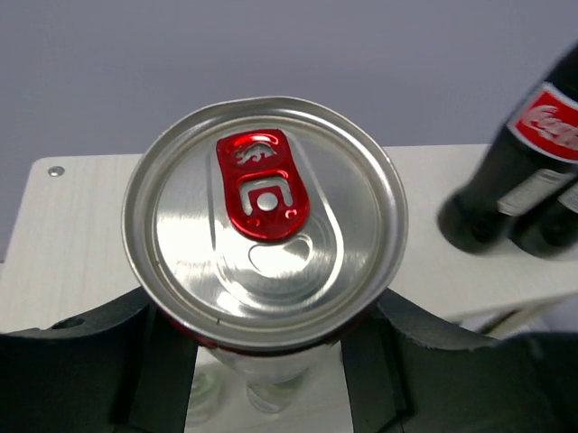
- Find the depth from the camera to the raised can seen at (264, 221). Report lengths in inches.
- 3.4 in, roughly.
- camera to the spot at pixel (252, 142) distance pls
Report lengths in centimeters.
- About 9.6 cm from the camera.
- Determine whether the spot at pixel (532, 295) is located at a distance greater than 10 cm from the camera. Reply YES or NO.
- YES.
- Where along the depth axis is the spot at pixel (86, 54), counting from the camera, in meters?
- Roughly 0.358 m from the viewpoint.
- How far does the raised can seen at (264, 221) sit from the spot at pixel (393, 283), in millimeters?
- Best guess: 220 mm.
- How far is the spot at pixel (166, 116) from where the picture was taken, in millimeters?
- The spot at pixel (166, 116) sits about 427 mm away.
